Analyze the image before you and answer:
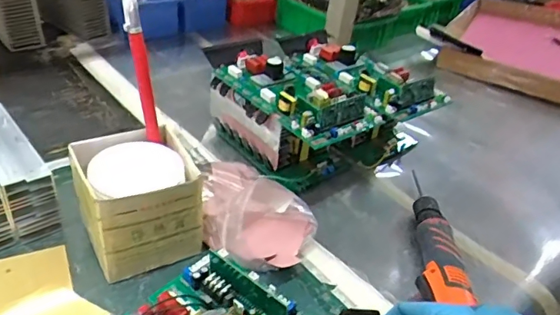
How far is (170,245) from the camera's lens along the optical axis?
0.507 meters

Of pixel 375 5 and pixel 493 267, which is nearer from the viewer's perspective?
pixel 493 267

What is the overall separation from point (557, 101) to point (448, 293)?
27.13 inches

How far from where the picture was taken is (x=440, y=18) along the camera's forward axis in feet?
3.659

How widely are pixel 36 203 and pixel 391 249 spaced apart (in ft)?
1.300

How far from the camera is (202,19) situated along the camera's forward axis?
1037 millimetres

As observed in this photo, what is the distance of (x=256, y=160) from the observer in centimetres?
67.8

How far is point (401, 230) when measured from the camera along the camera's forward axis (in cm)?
59.6

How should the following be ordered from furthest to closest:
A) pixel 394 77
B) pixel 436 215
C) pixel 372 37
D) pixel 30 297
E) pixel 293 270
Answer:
1. pixel 372 37
2. pixel 394 77
3. pixel 436 215
4. pixel 293 270
5. pixel 30 297

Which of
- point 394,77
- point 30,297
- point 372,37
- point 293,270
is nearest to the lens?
point 30,297

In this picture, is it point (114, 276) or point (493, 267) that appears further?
point (493, 267)

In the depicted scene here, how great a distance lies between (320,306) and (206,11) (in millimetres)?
737

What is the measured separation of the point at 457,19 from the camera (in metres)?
1.135

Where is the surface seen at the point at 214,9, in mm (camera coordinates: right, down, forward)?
(-142, -319, 1043)

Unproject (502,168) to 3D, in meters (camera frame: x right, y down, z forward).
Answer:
(0.343, 0.017, 0.746)

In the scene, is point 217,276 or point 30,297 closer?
point 217,276

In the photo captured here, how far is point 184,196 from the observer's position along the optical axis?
1.551ft

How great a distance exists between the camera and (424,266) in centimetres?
53.9

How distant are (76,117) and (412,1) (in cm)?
78.6

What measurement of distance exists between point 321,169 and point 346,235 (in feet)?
0.377

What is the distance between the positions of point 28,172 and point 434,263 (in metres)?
0.431

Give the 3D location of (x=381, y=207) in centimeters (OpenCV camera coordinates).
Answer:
(13.1, 6.4, 62.6)

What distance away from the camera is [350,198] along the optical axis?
2.095 ft
